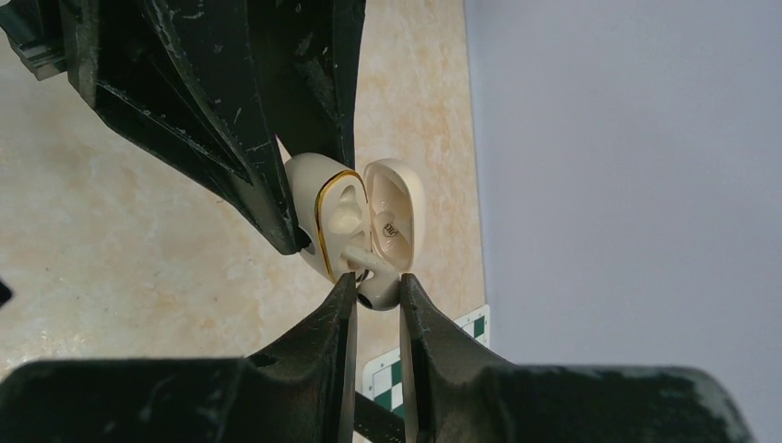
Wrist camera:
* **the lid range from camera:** 13.8 cm
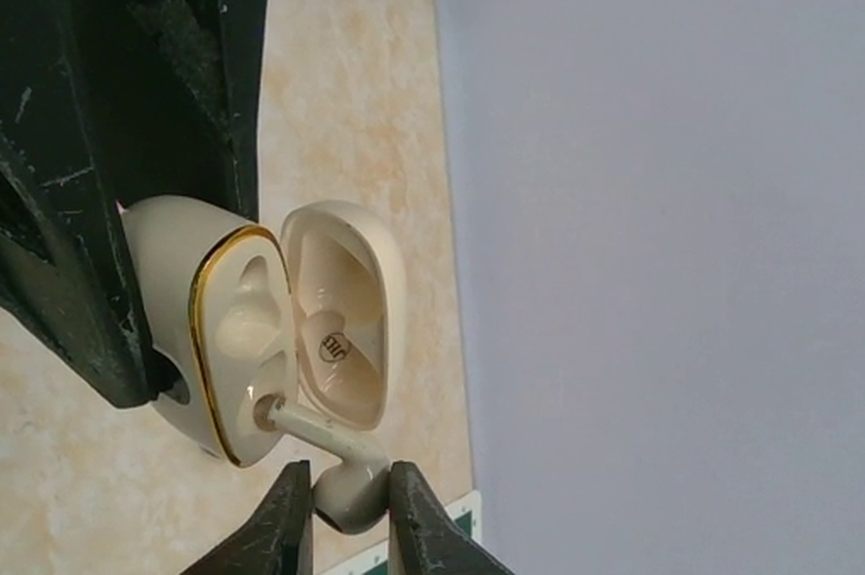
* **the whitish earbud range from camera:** 13.9 cm
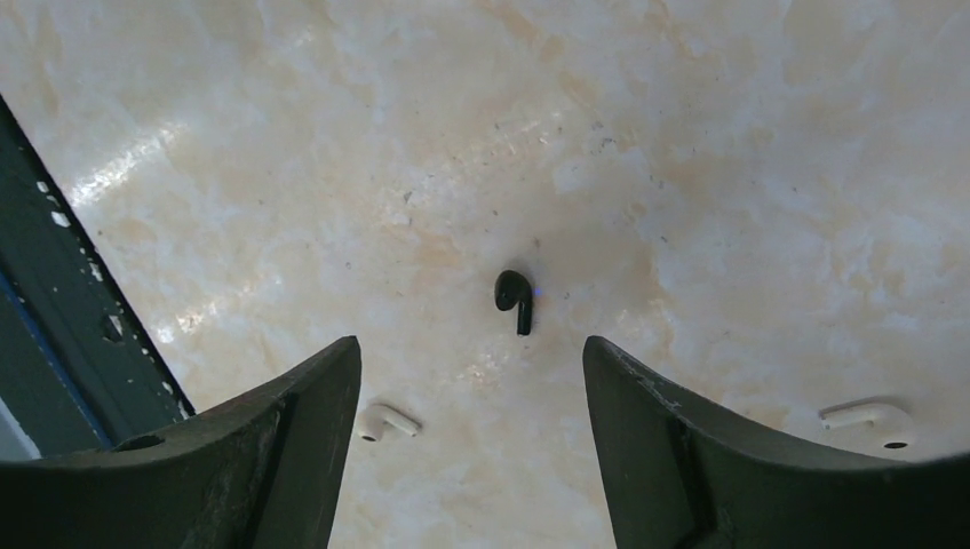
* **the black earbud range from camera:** 21.7 cm
